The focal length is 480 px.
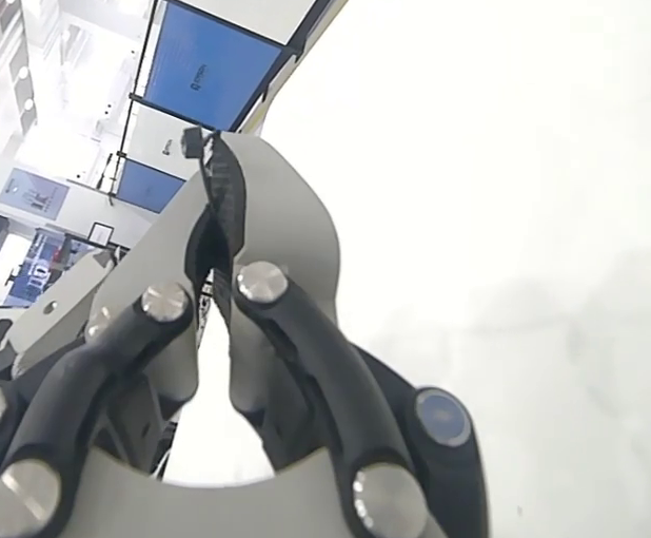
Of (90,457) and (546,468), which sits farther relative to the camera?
(546,468)

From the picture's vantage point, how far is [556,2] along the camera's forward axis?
215 mm

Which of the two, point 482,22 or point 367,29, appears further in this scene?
point 367,29

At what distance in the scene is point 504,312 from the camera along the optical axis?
0.206m

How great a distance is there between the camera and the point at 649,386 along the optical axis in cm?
15.5

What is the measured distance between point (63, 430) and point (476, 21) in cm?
28.9

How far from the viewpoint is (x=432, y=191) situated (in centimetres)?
26.8

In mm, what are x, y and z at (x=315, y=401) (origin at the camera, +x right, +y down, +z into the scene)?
(-3, 19, 80)

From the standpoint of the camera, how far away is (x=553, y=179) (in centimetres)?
19.8

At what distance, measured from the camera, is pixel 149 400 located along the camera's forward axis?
87 millimetres

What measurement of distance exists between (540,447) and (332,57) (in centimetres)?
42.0

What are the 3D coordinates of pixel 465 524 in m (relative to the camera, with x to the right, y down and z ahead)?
(0.016, 0.031, 0.072)

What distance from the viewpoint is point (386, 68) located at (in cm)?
36.0

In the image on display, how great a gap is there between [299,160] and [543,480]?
37.0 centimetres

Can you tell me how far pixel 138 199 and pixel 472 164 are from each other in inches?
165.35

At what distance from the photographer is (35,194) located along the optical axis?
11.330ft

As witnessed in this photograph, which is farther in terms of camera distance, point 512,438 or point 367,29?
point 367,29
